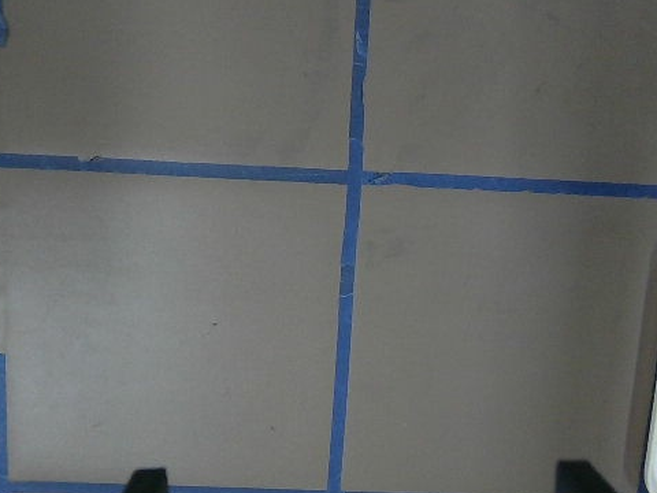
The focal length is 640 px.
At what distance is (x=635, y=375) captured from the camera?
479mm

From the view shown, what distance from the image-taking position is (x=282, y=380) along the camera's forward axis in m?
0.46

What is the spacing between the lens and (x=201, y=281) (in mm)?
450

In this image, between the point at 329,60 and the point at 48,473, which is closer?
the point at 329,60

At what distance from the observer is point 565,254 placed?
0.46 meters

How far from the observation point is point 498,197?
454mm

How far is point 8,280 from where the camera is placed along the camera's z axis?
1.447 ft

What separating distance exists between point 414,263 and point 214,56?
0.20 metres

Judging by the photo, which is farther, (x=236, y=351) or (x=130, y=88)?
(x=236, y=351)

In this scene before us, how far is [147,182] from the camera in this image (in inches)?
17.23

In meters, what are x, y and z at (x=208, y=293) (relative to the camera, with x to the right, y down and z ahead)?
(-0.085, 0.034, 0.451)

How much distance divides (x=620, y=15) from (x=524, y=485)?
346mm

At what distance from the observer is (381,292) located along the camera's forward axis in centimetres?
45.9

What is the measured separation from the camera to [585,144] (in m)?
0.45

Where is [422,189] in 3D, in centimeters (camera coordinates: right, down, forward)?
(6.6, -4.0, 45.0)

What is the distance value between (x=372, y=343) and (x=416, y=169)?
0.423 feet

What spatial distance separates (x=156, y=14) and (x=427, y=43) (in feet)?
0.60

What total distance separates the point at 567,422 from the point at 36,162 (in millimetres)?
426

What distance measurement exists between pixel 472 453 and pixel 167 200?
29.2cm

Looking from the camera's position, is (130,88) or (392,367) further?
(392,367)

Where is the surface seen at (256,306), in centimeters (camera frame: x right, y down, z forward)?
(-5.2, 4.3, 45.5)
